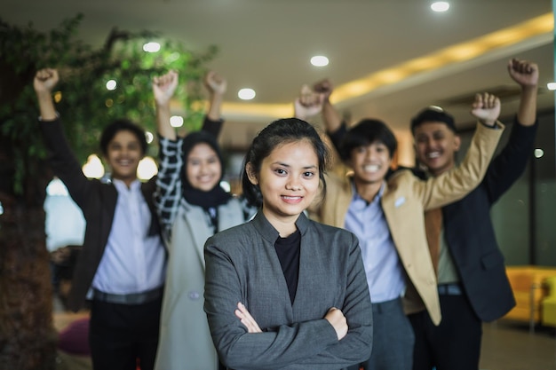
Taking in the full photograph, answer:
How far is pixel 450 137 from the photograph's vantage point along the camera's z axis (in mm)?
3318

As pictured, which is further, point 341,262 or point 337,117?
point 337,117

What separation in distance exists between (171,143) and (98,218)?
20.9 inches

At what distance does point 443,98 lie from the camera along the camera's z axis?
855 centimetres

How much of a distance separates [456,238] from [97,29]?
3896 mm

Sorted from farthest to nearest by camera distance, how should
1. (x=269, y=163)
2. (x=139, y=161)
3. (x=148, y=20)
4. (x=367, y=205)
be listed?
(x=148, y=20)
(x=139, y=161)
(x=367, y=205)
(x=269, y=163)

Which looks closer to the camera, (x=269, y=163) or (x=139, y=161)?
(x=269, y=163)

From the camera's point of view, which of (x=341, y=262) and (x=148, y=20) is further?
(x=148, y=20)

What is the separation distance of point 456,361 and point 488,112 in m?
1.09

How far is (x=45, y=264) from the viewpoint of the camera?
4.98 m

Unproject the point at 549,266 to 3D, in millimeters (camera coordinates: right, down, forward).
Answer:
(3204, 965, 8156)

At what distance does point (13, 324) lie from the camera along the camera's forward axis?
4.87 metres

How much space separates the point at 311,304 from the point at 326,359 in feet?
0.47

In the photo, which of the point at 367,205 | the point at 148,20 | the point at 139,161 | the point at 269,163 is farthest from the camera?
the point at 148,20

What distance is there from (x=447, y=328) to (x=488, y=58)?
424 cm

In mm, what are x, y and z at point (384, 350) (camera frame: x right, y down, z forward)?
(429, 668, 2793)

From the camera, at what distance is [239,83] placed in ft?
27.7

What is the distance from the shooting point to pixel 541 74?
316cm

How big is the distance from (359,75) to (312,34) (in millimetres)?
2159

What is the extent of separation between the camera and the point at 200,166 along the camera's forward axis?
3102mm

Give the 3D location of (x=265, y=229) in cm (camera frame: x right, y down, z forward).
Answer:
(-3, 12, 185)

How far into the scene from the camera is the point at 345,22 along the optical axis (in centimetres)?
567

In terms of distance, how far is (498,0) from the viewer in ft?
16.9
